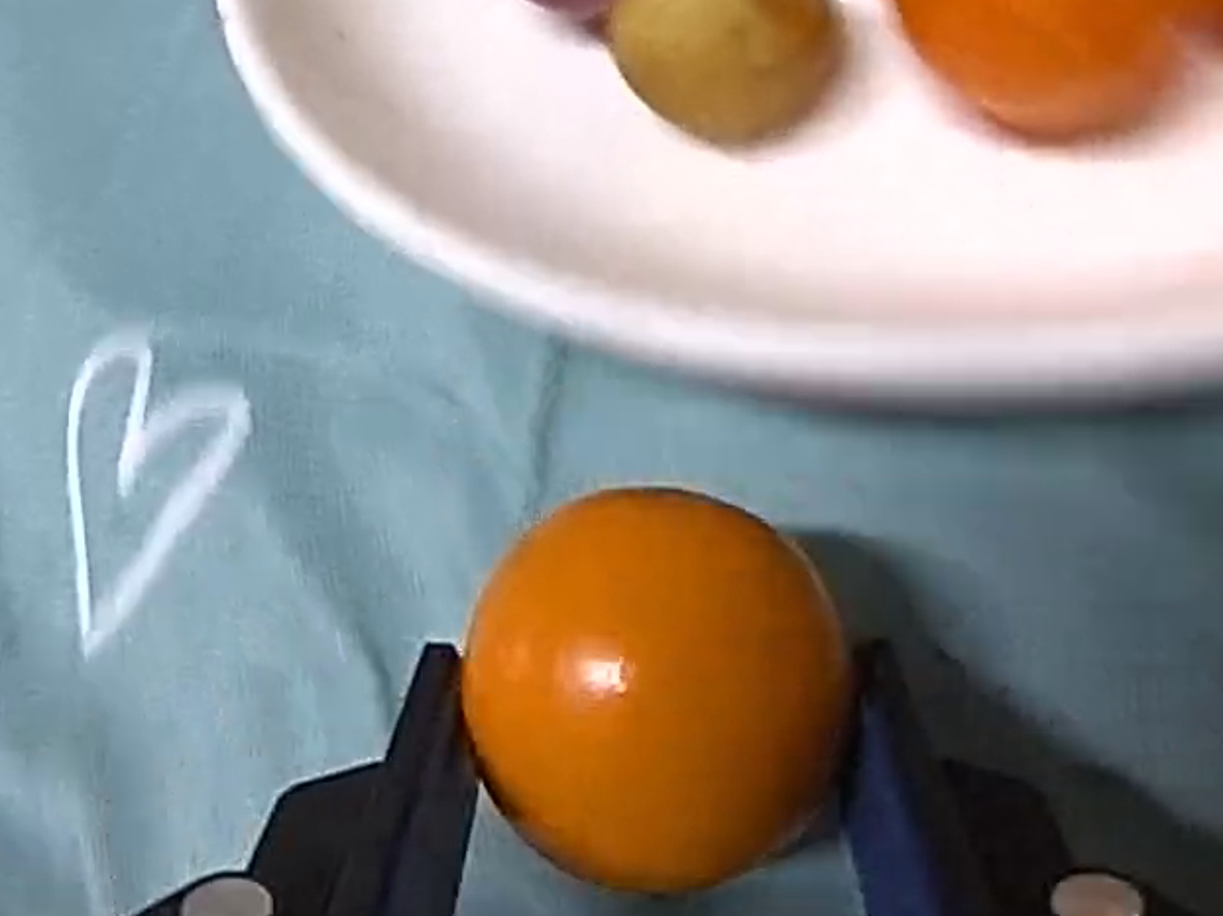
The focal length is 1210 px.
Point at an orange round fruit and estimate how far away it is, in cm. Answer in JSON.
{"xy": [659, 685], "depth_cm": 9.8}
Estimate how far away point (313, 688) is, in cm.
15.3
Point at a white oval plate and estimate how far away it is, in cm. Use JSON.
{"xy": [488, 193], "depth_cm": 15.2}
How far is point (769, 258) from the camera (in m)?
0.15
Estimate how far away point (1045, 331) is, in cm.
10.9
